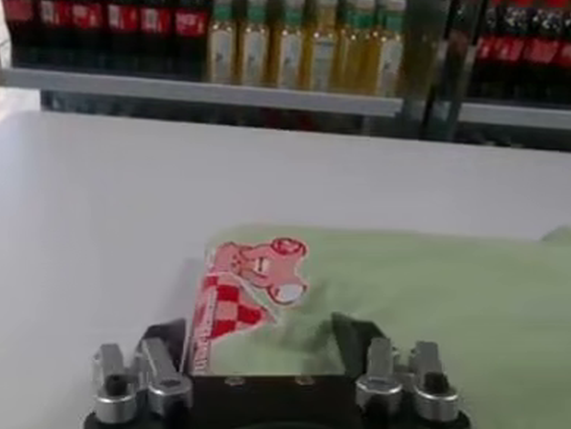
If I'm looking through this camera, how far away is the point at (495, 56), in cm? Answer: 109.8 centimetres
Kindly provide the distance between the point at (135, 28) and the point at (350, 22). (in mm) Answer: 452 millimetres
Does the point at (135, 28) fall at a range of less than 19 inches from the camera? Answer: no
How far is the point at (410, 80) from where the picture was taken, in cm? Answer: 107.2 centimetres
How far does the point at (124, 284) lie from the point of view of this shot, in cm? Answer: 27.0 centimetres
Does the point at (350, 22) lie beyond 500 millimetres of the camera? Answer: yes
